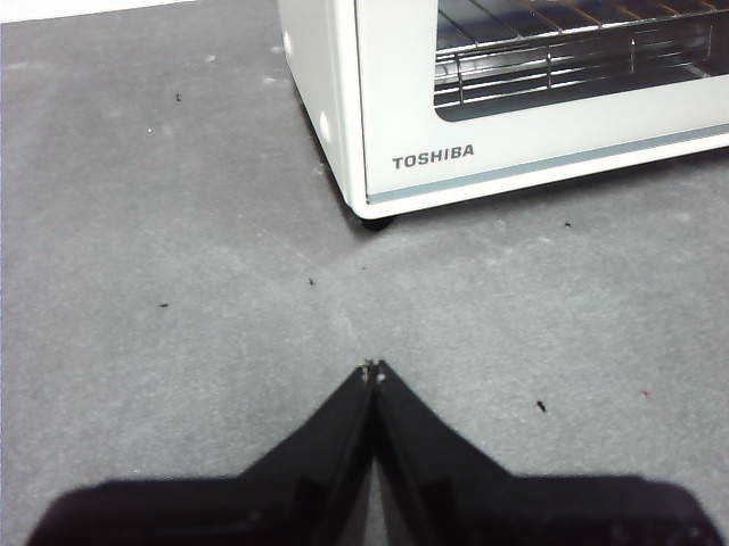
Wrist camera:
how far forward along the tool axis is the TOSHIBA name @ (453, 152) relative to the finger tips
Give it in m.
0.145
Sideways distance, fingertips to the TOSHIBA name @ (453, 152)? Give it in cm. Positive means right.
+3.7
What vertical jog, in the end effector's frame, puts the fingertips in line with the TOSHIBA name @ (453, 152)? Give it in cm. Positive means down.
-3.9
